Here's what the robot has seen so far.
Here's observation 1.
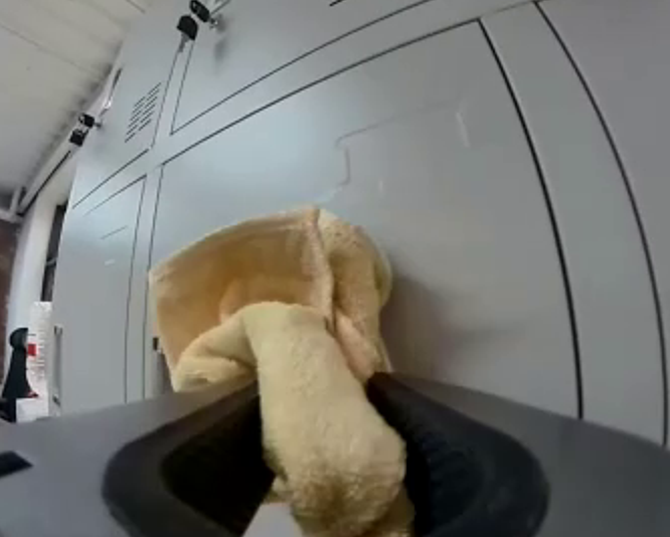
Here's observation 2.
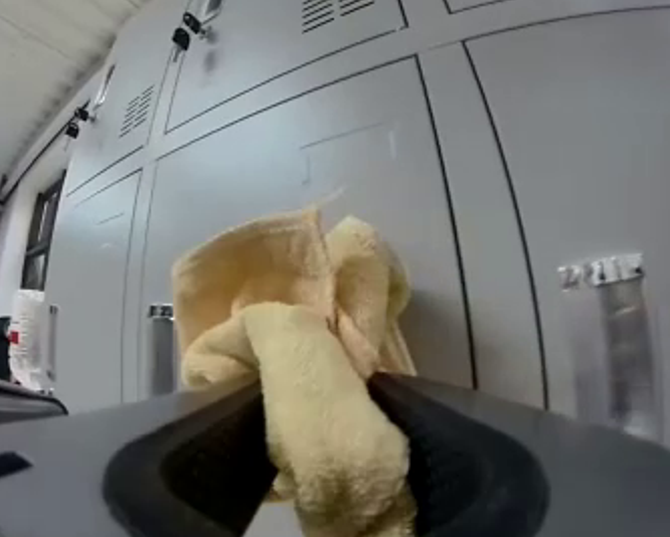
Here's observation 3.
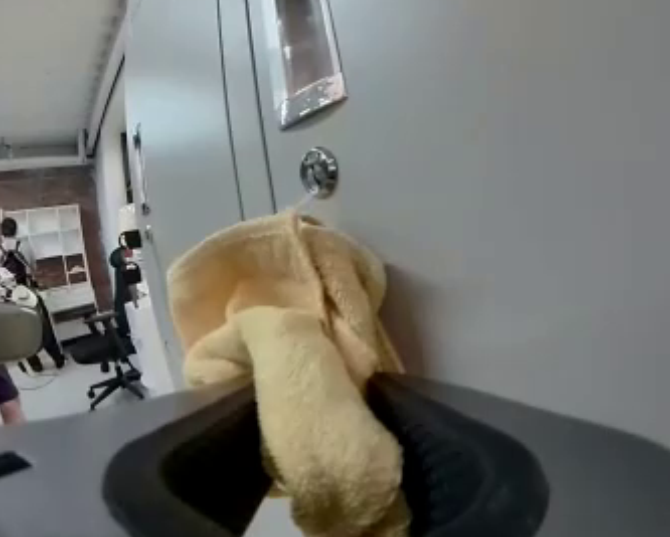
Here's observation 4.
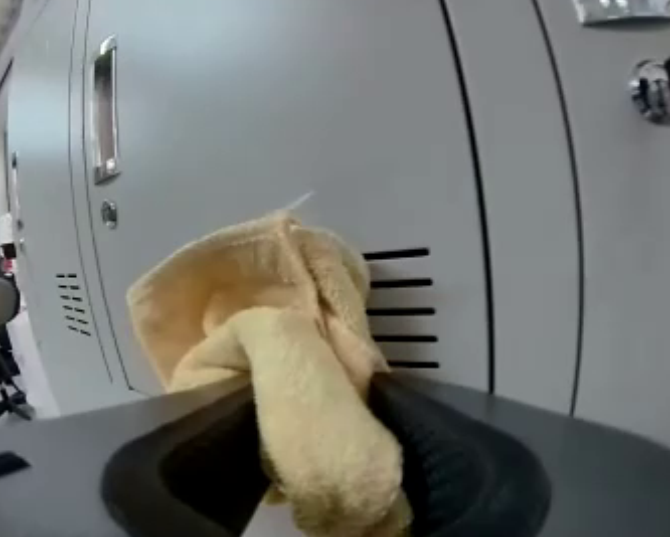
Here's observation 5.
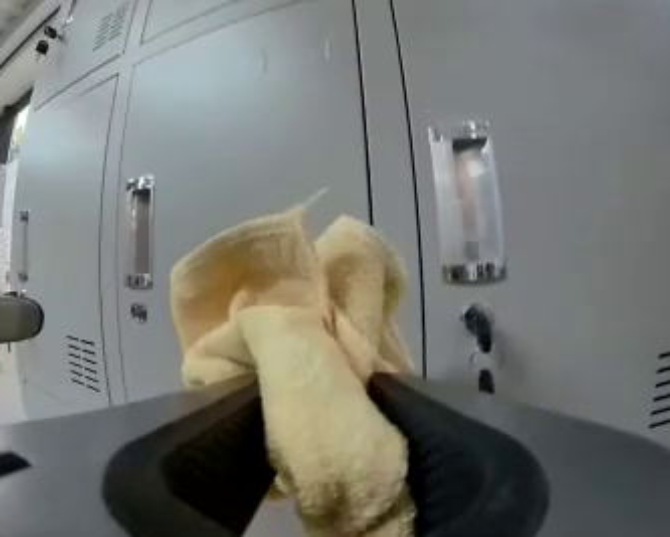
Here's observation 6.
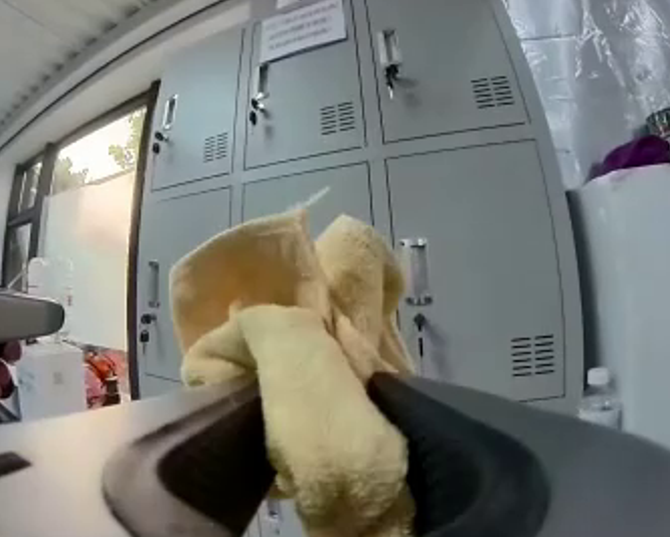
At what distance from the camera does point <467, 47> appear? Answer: From the look of it, point <467, 47> is 45.9 centimeters from the camera.
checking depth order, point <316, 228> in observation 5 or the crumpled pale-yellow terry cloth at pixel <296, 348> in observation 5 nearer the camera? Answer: Weighing point <316, 228> in observation 5 against the crumpled pale-yellow terry cloth at pixel <296, 348> in observation 5 for camera distance, the nearer is the crumpled pale-yellow terry cloth at pixel <296, 348> in observation 5.
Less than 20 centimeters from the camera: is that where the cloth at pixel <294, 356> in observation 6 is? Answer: Yes.
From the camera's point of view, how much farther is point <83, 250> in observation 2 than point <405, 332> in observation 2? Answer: Relative to the camera, point <83, 250> in observation 2 is deeper than point <405, 332> in observation 2 by 17.3 centimeters.
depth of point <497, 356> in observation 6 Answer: The range from the camera to point <497, 356> in observation 6 is 43.7 centimeters.
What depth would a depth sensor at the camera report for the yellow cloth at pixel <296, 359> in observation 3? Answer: Along the camera's viewing axis, the yellow cloth at pixel <296, 359> in observation 3 is 8.6 centimeters out.
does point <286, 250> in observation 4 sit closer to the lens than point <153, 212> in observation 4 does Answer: Yes.
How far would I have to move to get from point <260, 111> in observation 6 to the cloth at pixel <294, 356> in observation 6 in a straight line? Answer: The distance of point <260, 111> in observation 6 from the cloth at pixel <294, 356> in observation 6 is about 63.4 centimeters.
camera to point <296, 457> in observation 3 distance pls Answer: The estimated depth of point <296, 457> in observation 3 from the camera is 7.8 centimeters.
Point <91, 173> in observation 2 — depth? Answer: The z-distance from the camera to point <91, 173> in observation 2 is 35.4 centimeters.
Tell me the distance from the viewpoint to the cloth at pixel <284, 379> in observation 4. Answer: From where the picture was taken, the cloth at pixel <284, 379> in observation 4 is about 8.4 centimeters away.
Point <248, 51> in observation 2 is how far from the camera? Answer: The range from the camera to point <248, 51> in observation 2 is 23.7 centimeters.
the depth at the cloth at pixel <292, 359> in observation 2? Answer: The camera is separated from the cloth at pixel <292, 359> in observation 2 by 8.8 centimeters.
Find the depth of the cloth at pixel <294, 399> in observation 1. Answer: The estimated depth of the cloth at pixel <294, 399> in observation 1 from the camera is 8.3 centimeters.
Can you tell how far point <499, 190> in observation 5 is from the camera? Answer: The camera sees point <499, 190> in observation 5 at a depth of 18.0 centimeters.
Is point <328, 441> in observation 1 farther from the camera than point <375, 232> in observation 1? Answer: No.
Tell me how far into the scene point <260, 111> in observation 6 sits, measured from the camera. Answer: The camera sees point <260, 111> in observation 6 at a depth of 58.8 centimeters.
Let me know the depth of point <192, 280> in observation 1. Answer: In camera coordinates, point <192, 280> in observation 1 has a depth of 12.1 centimeters.
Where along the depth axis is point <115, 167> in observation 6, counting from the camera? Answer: Point <115, 167> in observation 6 appears at a camera distance of 180.8 centimeters.
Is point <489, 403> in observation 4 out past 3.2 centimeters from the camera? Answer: Yes.
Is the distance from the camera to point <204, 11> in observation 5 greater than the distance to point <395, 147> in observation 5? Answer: Yes.
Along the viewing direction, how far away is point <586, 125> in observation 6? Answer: Relative to the camera, point <586, 125> in observation 6 sits at a depth of 42.3 centimeters.
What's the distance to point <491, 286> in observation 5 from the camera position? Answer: The image puts point <491, 286> in observation 5 at a depth of 18.5 centimeters.
